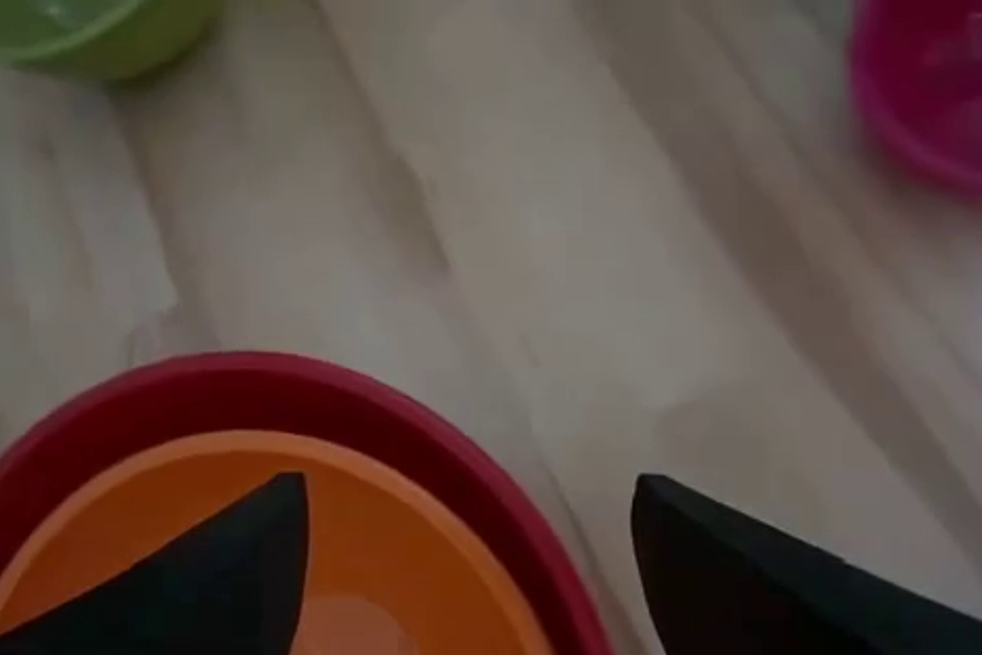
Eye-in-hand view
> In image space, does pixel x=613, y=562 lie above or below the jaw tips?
below
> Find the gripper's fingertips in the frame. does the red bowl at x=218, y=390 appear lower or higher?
higher
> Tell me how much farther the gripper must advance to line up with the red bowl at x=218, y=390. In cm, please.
12.4
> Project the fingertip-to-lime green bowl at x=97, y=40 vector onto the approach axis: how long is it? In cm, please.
29.0
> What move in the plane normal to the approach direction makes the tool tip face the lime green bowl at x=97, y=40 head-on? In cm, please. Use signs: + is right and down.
-16.8, -9.7
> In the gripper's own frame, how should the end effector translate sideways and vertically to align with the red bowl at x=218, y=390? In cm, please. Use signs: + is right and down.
-7.4, 3.1
